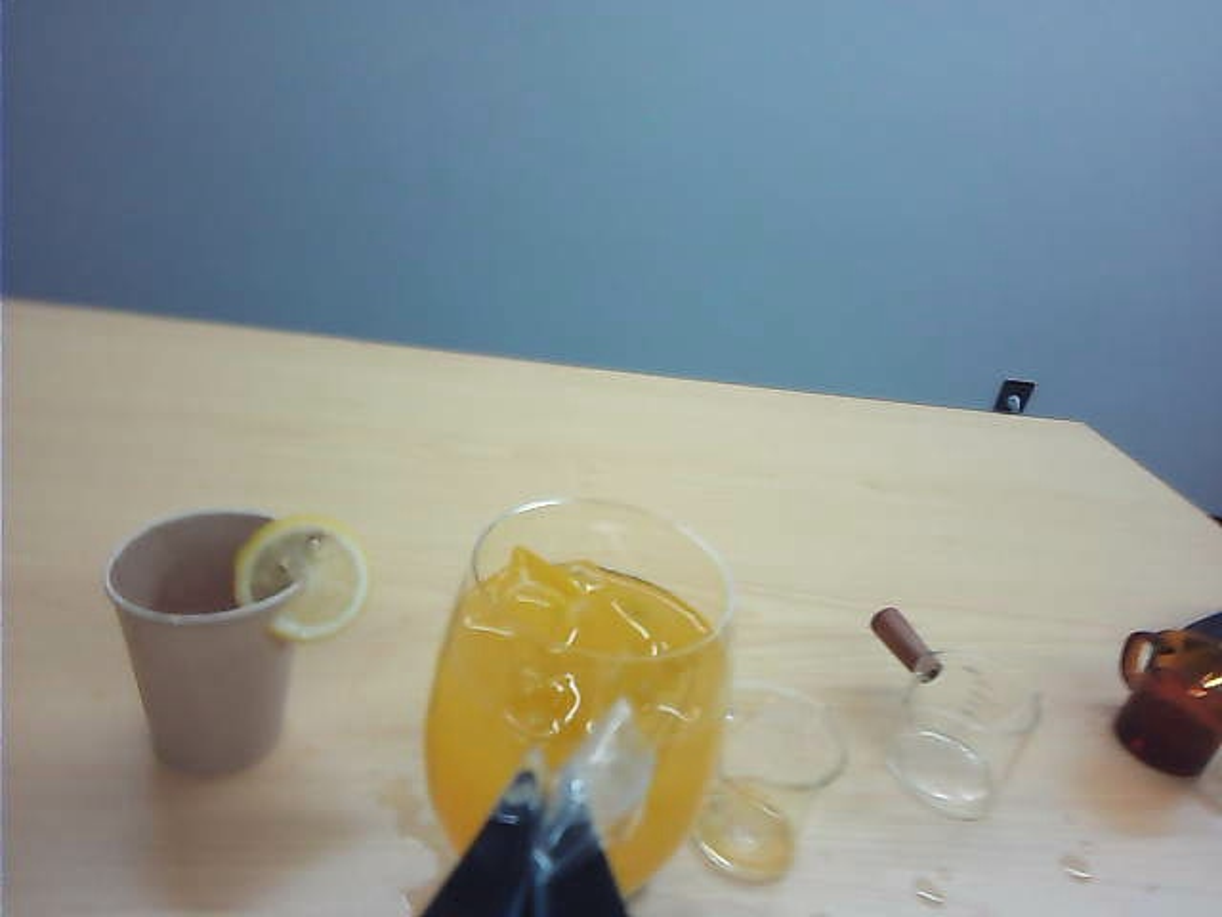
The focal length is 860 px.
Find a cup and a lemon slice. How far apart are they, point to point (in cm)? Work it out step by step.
Cup: pixel (210, 667), depth ≈ 33.5 cm
Lemon slice: pixel (312, 553), depth ≈ 35.3 cm
Gap in the image plane ≈ 5.3 cm
Depth gap = 35.3 - 33.5 = 1.8 cm
Straight-line distance = sqrt(gap in the image plane^2 + depth gap^2) = sqrt(5.3^2 + 1.8^2) = 5.6 cm
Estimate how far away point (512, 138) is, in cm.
175.6
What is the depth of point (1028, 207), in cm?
207.1
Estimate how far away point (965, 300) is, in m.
2.172
